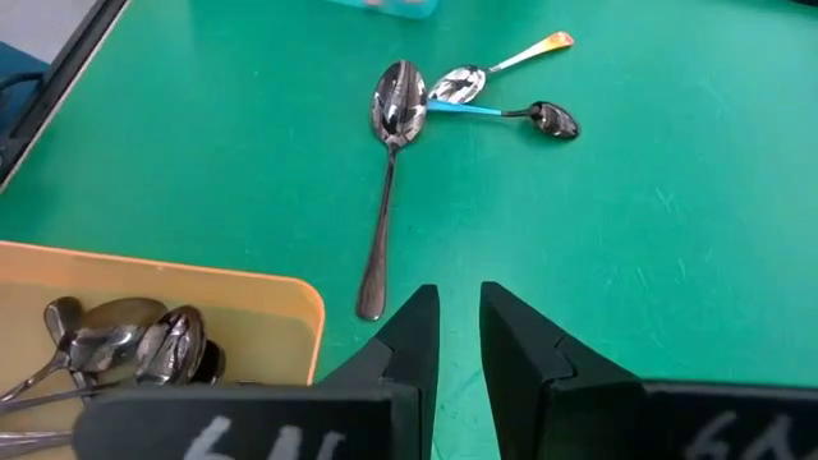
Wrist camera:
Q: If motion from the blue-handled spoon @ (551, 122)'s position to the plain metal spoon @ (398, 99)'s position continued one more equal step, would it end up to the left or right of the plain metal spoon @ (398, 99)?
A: left
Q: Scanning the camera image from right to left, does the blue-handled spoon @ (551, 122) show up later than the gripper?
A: no
